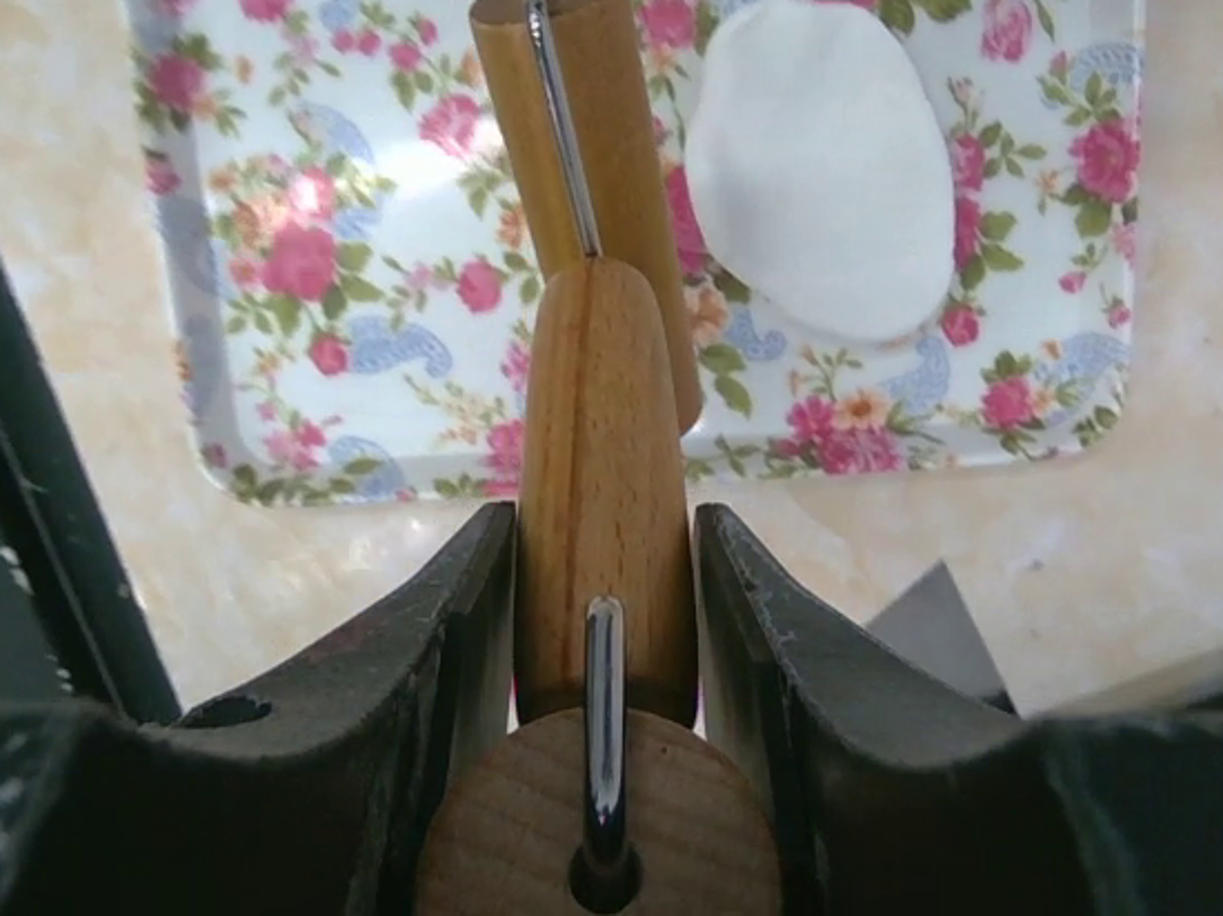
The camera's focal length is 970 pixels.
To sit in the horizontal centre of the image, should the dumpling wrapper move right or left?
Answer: left
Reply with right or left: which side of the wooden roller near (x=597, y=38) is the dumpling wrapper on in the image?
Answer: right
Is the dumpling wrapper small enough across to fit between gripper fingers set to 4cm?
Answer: Nope.
